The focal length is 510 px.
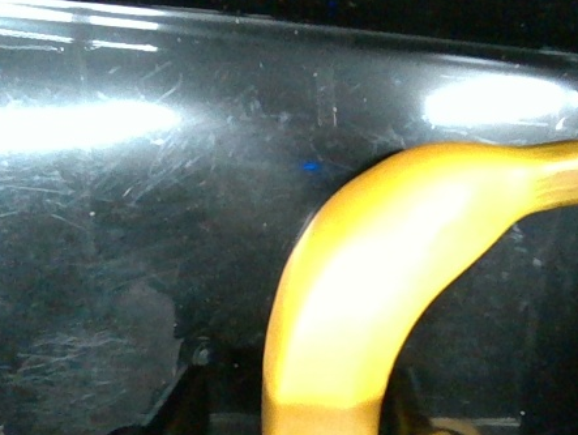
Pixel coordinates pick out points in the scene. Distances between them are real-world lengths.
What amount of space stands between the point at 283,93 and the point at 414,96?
0.131 ft

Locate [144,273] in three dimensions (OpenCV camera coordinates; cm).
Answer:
(-4.6, 1.8, 16.8)

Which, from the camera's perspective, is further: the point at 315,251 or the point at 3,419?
the point at 3,419

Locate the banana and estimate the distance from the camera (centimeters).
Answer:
(390, 263), 11.6 centimeters

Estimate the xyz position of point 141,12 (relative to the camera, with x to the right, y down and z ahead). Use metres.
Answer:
(-0.044, -0.061, 0.154)

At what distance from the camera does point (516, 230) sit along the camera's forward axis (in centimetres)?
15.7

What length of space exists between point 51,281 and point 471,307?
5.41 inches

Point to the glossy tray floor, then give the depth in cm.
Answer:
(105, 226), 16.6 cm

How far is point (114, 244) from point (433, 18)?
119 mm

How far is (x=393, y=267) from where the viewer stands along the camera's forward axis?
116 mm

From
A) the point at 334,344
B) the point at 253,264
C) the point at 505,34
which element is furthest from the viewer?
the point at 253,264

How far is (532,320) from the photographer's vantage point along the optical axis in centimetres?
16.1

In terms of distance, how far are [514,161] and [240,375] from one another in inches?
4.30

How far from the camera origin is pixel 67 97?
160mm

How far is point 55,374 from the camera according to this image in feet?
0.575

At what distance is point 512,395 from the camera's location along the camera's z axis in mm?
166

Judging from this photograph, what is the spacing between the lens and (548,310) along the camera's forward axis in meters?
0.161

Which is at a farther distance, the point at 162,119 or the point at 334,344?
the point at 162,119

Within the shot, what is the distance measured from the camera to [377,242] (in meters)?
0.117
